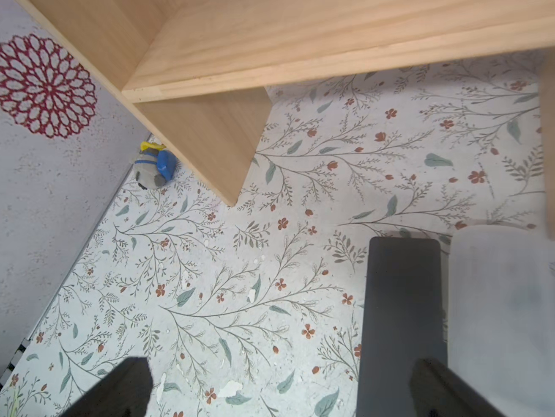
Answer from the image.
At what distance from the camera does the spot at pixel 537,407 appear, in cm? I'd say 21.7 cm.
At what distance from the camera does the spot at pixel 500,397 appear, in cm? I'd say 22.8 cm.
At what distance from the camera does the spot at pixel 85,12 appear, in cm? I'd say 24.4 cm.
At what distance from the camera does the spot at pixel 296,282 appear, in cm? I'd say 34.6 cm.
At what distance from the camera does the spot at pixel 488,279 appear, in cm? I'd say 26.7 cm.
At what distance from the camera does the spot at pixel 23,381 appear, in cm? I'd say 45.1 cm.
